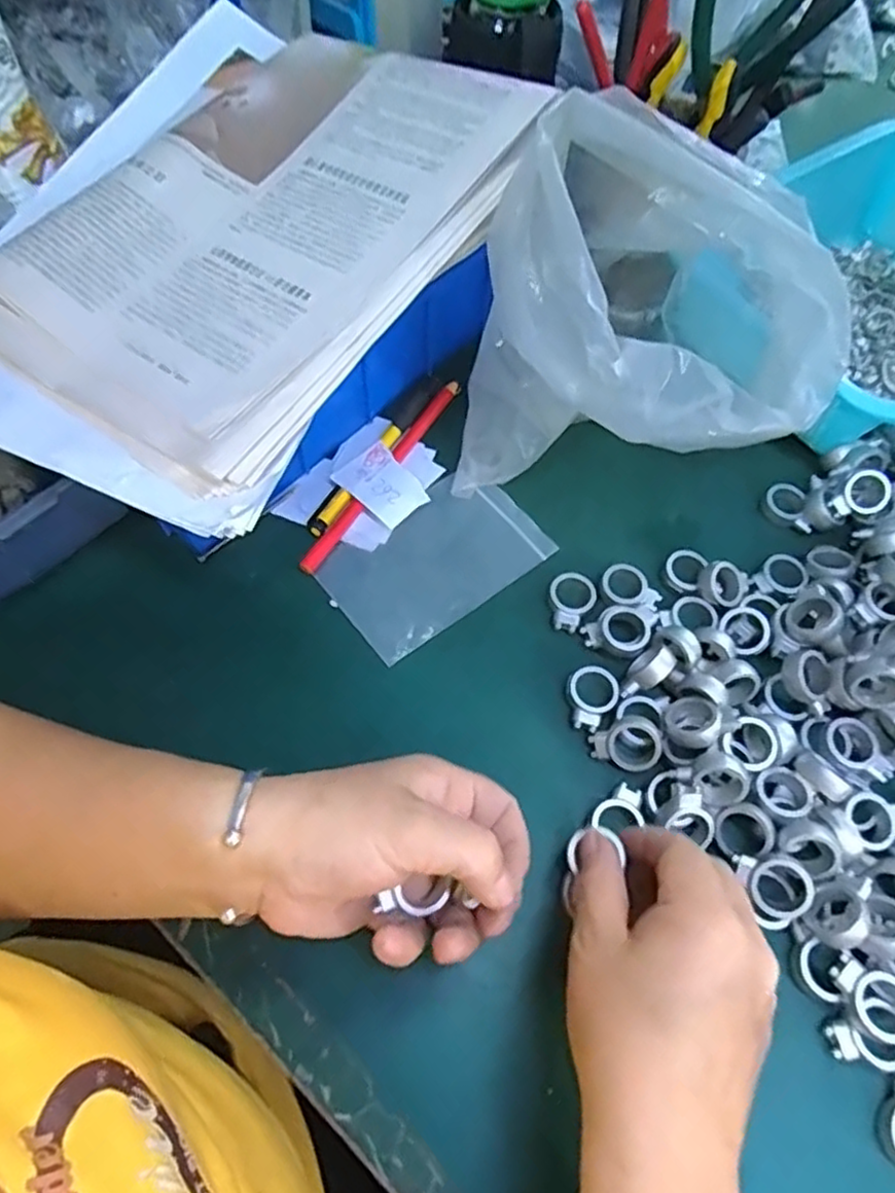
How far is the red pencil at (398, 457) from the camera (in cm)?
42.0
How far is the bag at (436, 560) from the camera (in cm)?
39.5
